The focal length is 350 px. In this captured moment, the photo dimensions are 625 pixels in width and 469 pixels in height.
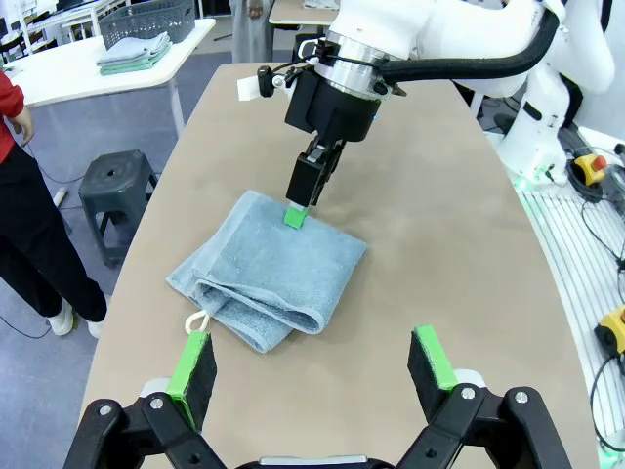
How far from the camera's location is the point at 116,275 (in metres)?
1.446

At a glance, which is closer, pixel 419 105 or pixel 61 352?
pixel 419 105

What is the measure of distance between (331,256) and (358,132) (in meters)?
0.148

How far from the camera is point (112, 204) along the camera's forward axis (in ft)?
4.003

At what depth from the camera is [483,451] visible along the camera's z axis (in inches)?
11.38

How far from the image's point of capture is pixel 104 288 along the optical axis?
1394 millimetres

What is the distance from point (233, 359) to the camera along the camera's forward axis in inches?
13.89

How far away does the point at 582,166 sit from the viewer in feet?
2.565

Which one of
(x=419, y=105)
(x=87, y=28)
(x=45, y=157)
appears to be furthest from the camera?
(x=87, y=28)

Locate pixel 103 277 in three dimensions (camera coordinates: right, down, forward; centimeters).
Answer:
(-95.7, 16.5, 143.2)

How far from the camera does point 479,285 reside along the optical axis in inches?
16.62

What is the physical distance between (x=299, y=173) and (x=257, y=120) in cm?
32.3

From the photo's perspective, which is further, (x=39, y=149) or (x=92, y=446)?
(x=39, y=149)

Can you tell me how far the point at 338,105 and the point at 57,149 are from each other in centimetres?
261.8

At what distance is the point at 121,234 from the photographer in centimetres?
152.2

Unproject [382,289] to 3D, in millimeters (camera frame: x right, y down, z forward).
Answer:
(85, 58, 416)

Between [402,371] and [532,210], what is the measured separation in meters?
0.602

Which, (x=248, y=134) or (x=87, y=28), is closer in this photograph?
(x=248, y=134)

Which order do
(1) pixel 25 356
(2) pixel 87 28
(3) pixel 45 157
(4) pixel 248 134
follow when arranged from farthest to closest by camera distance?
(2) pixel 87 28 → (3) pixel 45 157 → (1) pixel 25 356 → (4) pixel 248 134

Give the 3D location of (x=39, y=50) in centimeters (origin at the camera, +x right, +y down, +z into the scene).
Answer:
(-309.2, -217.1, 272.4)

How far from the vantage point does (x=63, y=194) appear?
5.713 feet

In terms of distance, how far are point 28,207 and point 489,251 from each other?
1067 mm

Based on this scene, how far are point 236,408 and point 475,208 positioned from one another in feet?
1.444
